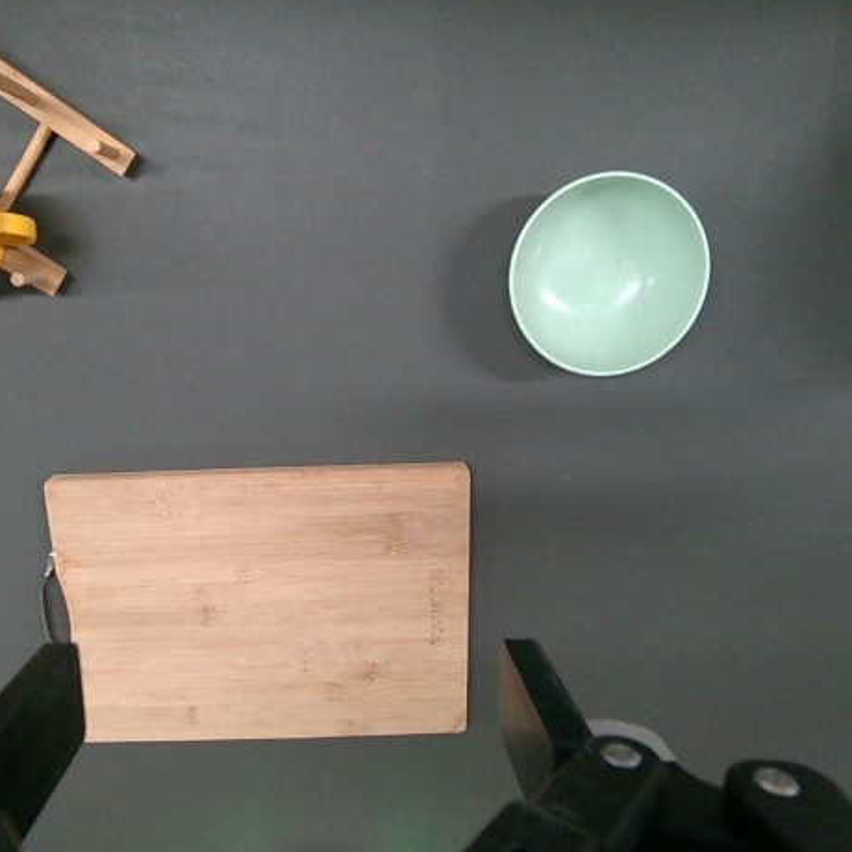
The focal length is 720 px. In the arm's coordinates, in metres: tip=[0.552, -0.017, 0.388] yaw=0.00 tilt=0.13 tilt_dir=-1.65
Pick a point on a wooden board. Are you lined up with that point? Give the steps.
Wooden board: pixel (249, 602)
Where the gripper would land: (330, 384)
Error right in the image ≈ -0.070 m
Error up in the image ≈ -0.177 m
Image right, in the arm's axes = (cos(yaw), sin(yaw)) = (cos(0.00), sin(0.00)) = (1.000, 0.000)
Image up, in the arm's axes = (-sin(yaw), cos(yaw)) = (0.000, 1.000)
Move = error right · image right + error up · image up = -0.070 · (1.000, 0.000) + (-0.177) · (0.000, 1.000) = (-0.070, -0.177) m
Target = tip + move = (0.552, -0.017) + (-0.070, -0.177) = (0.482, -0.194) m
Length of the move = √((-0.070)² + (-0.177)²) = 0.190 m
Lined up (within 0.02 m)? 0.190 ≥ 0.02, so no
